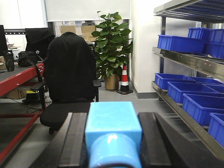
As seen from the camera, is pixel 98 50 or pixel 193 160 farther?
pixel 98 50

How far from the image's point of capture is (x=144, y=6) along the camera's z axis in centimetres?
243.5

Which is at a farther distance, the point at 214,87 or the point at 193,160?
the point at 214,87

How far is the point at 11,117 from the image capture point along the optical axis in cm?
218.3

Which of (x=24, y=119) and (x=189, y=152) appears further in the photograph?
(x=24, y=119)

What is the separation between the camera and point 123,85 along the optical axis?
299.6 cm

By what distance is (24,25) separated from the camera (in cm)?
321.3

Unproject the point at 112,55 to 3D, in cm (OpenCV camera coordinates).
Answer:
(0.9, -38.8, 298.1)

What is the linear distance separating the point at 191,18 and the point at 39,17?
2523 mm

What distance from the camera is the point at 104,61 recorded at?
2.986 meters

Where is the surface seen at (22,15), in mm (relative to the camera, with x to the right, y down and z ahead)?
(-1615, -1146, 3169)

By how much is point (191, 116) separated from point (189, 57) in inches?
20.03

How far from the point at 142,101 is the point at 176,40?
114.0cm

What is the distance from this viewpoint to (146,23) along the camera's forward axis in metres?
2.488

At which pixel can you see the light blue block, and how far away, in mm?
(114, 133), 85 mm

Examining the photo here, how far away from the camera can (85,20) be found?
323.1 centimetres

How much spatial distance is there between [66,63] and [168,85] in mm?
1264

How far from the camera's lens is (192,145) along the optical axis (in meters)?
0.076
